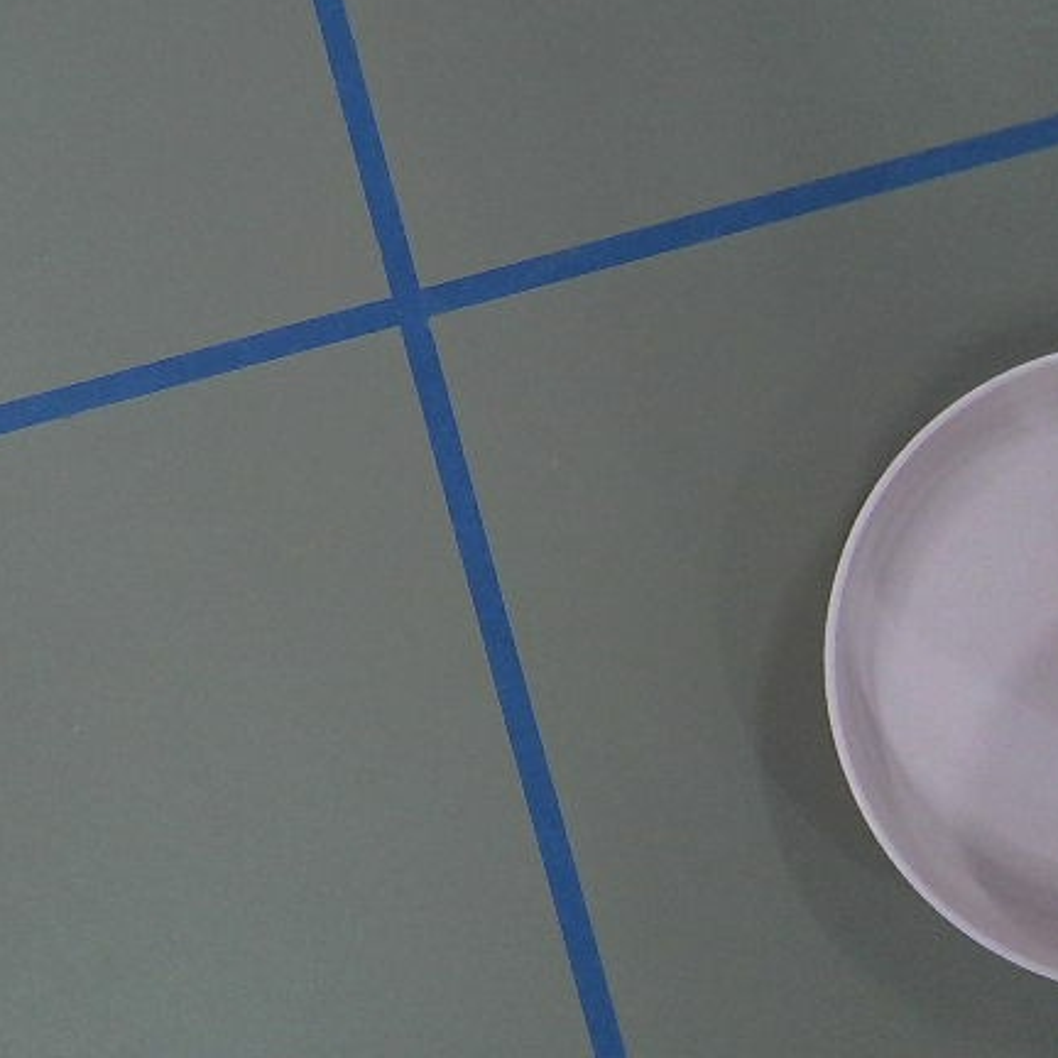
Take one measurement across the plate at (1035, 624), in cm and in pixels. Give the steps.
Real size ~ 18.7 cm
Edges: (1035, 361), (1035, 971)
Size in the image = 971 - 361 = 610 px
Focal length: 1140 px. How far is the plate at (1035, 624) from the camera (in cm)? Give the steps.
Distance = focal length * real size / size in the image = 1140 * 18.7 / 610 = 34.9 cm
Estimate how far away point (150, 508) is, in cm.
38.9
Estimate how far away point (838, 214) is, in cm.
38.5
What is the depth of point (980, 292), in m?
0.381
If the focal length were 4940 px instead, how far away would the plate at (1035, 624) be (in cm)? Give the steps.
Distance = focal length * real size / size in the image = 4940 * 18.7 / 610 = 151.4 cm
